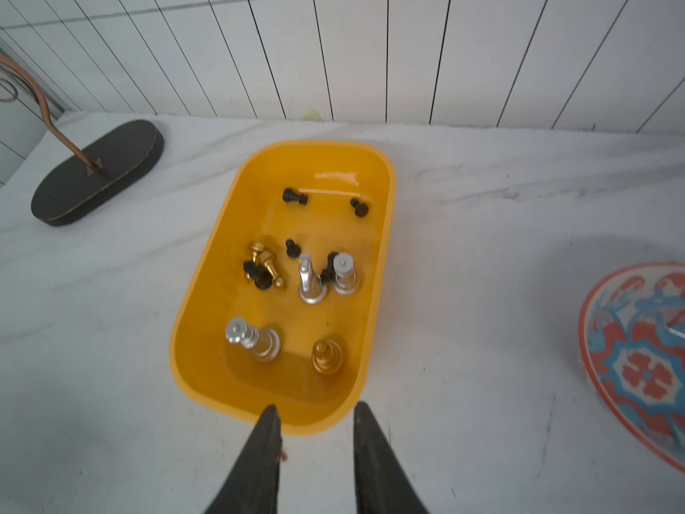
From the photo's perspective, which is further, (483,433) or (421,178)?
(421,178)

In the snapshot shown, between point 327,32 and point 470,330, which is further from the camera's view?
point 327,32

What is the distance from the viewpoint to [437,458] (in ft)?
0.76

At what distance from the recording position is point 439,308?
279 millimetres

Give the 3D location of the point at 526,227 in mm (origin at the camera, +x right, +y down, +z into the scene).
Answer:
(180, -28, 305)

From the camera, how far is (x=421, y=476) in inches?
8.91

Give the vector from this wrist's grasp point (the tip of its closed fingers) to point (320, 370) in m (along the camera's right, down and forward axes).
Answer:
(-0.011, 0.043, 0.159)

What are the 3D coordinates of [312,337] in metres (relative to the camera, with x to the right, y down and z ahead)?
(-0.030, 0.073, 0.278)

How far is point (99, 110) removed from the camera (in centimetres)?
53.2

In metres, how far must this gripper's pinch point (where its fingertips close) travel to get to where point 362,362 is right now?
0.11

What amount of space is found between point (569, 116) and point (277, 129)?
0.35 m

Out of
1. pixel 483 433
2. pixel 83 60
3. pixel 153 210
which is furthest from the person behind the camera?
pixel 83 60

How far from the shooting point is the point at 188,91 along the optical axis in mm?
441

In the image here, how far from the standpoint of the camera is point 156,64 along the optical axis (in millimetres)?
412

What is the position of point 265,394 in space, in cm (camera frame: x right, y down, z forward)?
(-7.2, 11.8, 25.8)

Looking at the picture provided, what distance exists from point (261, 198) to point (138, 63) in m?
0.32

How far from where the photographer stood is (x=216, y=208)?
370 millimetres

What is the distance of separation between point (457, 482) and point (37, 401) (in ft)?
1.39

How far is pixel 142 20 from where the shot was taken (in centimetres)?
36.1

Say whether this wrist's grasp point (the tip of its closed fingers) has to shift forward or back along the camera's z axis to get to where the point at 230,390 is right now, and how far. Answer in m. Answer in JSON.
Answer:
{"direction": "forward", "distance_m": 0.145}

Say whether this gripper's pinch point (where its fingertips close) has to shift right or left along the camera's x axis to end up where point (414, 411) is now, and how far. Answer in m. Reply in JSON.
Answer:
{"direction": "right", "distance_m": 0.067}

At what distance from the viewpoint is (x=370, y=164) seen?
0.974 feet

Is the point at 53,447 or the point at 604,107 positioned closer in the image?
the point at 53,447

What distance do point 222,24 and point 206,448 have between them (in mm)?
442

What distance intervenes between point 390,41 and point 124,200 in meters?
0.41

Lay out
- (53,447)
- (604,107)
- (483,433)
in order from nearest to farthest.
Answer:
1. (483,433)
2. (53,447)
3. (604,107)

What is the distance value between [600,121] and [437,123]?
16.4 centimetres
